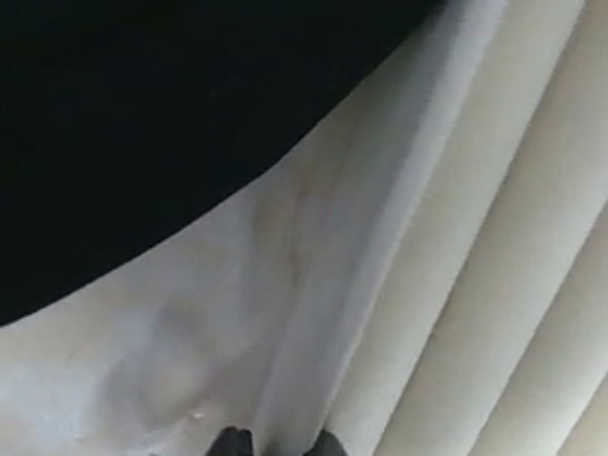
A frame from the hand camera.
In this picture, how far from the camera is pixel (292,276)? Answer in m. Just the number.
0.155
How far back from the lens is pixel (372,389)? Answer in m. Just the number.
0.162
Range to pixel (35,331)? Answer in m. Just the number.
0.156
Give me the direct distance from pixel (35,331) to pixel (127,114). Answer in m. Just the number.
0.046
Any idea how far pixel (485,242) is from pixel (118,94)? Answer in m. Just the number.
0.061
I'd like the distance from the camera to pixel (485,242). Answer in m. Just the number.
0.151
What's the depth of pixel (431,270) in this frame? Answer in m. Just the number.
0.153
I'd like to know the distance between pixel (292,276) and pixel (431,270). Answer in m. Just the number.
0.023
